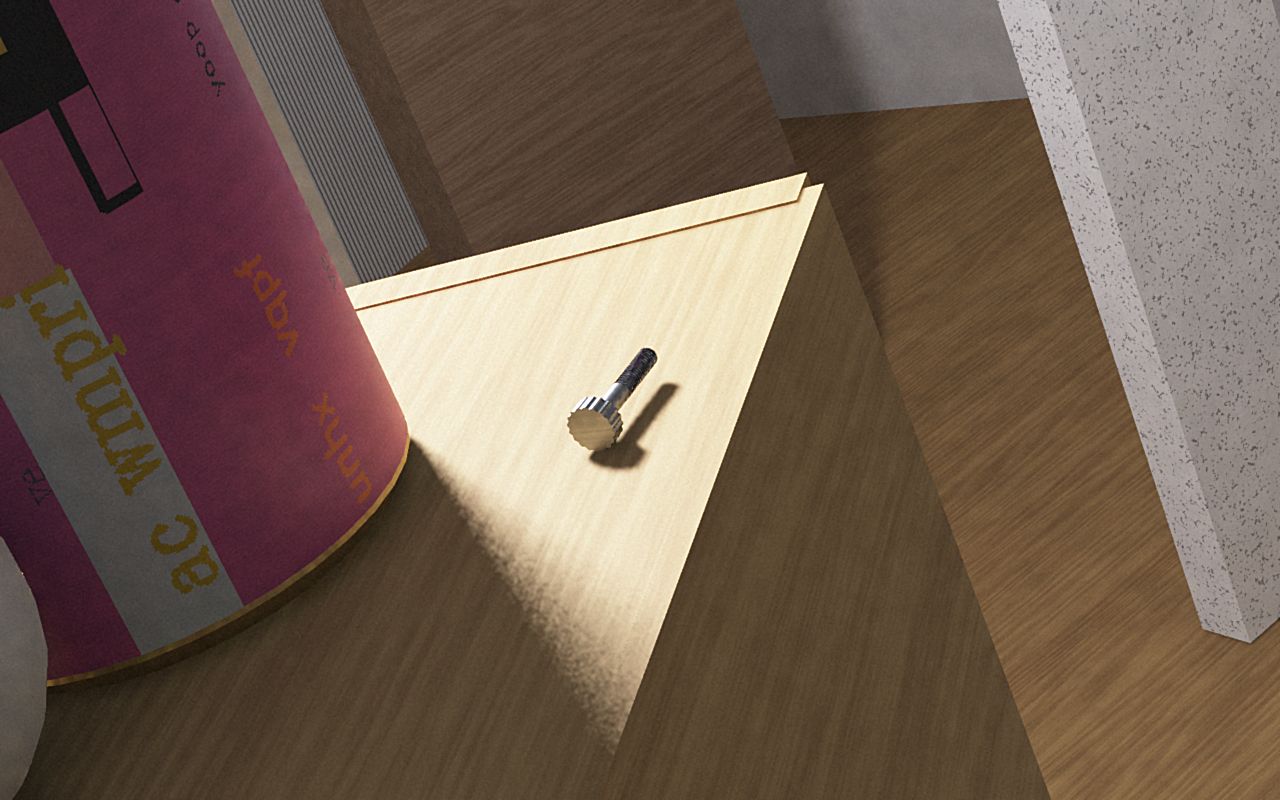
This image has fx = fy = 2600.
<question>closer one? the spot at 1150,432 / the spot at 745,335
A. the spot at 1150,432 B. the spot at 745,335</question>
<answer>B. the spot at 745,335</answer>
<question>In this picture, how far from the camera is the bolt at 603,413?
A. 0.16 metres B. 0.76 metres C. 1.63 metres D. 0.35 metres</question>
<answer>D. 0.35 metres</answer>
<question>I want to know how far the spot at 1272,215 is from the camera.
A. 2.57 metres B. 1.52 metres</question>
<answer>A. 2.57 metres</answer>
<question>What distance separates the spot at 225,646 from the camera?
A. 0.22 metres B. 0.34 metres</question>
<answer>B. 0.34 metres</answer>
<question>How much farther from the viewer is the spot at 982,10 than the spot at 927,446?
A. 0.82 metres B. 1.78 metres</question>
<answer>A. 0.82 metres</answer>
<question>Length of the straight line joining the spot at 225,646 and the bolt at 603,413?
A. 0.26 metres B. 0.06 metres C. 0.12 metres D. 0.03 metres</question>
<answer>B. 0.06 metres</answer>
